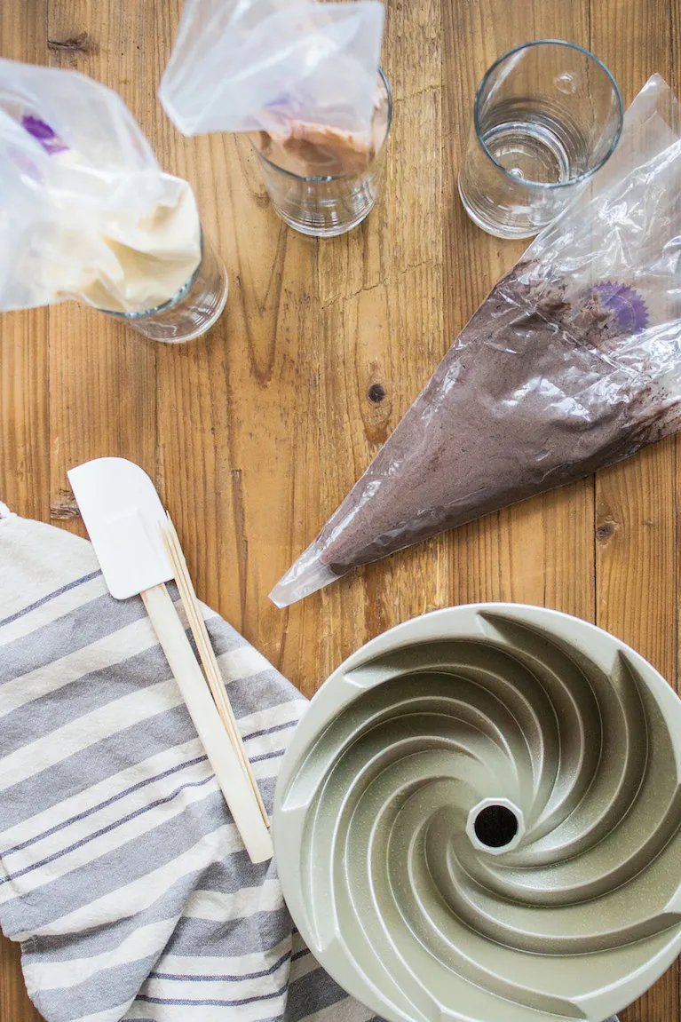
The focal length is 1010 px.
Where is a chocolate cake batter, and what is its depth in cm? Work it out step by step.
Location: (506, 419)
Edges: (322, 554), (629, 327)
Size in pixels = √((629 − 322)² + (554 − 327)²) = 382 px
Actual size ≈ 23.2 cm
Depth = focal length × actual size / size in pixels = 1010 × 23.2 / 382 = 61.3 cm
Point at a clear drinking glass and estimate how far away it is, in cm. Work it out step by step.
Location: (537, 136)
Edges: (490, 232), (580, 46)
Size in pixels = √((580 − 490)² + (232 − 46)²) = 207 px
Actual size ≈ 12.4 cm
Depth = focal length × actual size / size in pixels = 1010 × 12.4 / 207 = 60.5 cm
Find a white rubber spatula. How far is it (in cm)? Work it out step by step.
Location: (144, 574)
Edges: (98, 458), (264, 859)
Size in pixels = √((264 − 98)² + (859 − 458)²) = 434 px
Actual size ≈ 27.1 cm
Depth = focal length × actual size / size in pixels = 1010 × 27.1 / 434 = 63.1 cm
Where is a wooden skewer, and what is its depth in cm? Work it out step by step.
Location: (208, 653)
Edges: (168, 515), (266, 825)
Size in pixels = √((266 − 168)² + (825 − 515)²) = 325 px
Actual size ≈ 20.1 cm
Depth = focal length × actual size / size in pixels = 1010 × 20.1 / 325 = 62.5 cm
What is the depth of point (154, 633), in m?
0.637
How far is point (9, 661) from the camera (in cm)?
63.7
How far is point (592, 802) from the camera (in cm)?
54.5
